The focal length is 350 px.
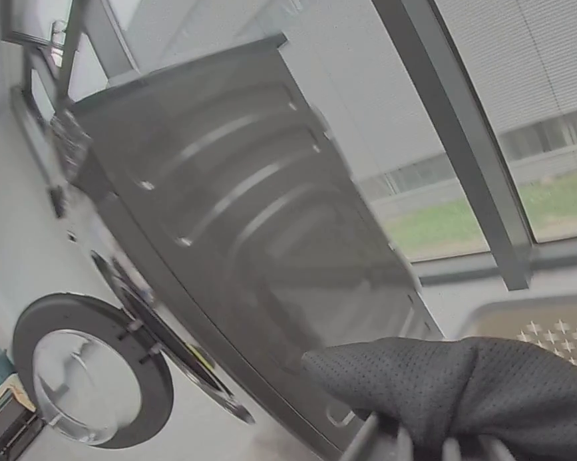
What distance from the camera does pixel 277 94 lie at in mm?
563

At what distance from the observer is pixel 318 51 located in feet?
3.210

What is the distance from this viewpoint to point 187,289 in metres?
0.445

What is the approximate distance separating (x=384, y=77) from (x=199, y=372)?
87.8 centimetres

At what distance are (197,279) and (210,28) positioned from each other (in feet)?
3.760

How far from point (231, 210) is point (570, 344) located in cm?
49.9

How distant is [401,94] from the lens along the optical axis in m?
0.876

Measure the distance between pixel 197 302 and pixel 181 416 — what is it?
3.996 feet

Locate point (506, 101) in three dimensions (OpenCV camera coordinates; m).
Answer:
(0.521, -0.326, 0.698)

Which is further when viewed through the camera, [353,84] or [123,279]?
[353,84]

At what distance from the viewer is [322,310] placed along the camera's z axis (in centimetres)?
54.9

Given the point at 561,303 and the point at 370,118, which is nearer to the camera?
the point at 561,303

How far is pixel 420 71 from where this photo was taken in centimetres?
66.6

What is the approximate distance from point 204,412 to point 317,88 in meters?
1.256

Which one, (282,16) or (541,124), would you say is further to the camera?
(282,16)

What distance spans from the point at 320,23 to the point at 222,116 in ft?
2.026

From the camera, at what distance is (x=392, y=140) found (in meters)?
0.988

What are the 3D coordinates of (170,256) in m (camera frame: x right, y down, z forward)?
(-0.145, 0.032, 0.441)

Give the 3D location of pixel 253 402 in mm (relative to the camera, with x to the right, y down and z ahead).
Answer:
(-60, 239, 481)

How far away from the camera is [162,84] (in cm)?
45.6

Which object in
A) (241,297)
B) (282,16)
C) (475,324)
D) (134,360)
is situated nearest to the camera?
(475,324)

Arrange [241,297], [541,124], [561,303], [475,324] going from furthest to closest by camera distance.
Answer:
[541,124] → [241,297] → [475,324] → [561,303]

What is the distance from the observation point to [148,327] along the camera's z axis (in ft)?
2.688
